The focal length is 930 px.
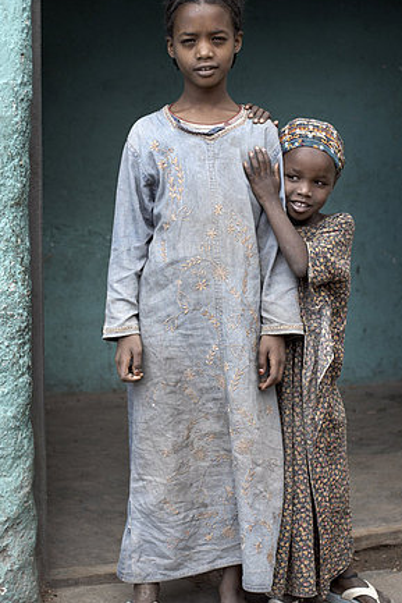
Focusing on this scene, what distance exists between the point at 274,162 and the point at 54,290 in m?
2.72

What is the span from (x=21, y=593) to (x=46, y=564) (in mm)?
196

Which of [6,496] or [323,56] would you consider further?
[323,56]

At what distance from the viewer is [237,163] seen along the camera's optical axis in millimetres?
2415

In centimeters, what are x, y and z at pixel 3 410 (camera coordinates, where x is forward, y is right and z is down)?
(245, -52, 29)

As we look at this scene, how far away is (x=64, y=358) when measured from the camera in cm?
499

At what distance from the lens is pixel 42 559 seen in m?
2.67

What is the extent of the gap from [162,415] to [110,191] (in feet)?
8.96

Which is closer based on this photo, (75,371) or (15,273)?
(15,273)

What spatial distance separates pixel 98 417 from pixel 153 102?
169 centimetres

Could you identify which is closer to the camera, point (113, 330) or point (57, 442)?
point (113, 330)

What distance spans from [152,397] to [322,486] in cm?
53

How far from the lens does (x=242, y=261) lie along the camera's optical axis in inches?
95.6

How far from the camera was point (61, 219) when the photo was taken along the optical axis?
494cm

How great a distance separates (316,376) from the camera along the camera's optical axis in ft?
8.22

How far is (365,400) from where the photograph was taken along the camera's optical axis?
16.6ft

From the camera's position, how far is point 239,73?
504 centimetres

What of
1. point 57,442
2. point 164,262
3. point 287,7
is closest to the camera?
point 164,262

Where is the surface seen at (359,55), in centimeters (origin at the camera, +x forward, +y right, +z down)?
(521, 89, -138)

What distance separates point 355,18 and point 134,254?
129 inches

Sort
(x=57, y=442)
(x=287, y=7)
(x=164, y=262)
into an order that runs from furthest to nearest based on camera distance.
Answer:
(x=287, y=7) → (x=57, y=442) → (x=164, y=262)

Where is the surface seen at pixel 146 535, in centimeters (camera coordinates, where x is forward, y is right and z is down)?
(249, -14, 62)

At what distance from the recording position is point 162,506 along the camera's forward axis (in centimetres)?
246
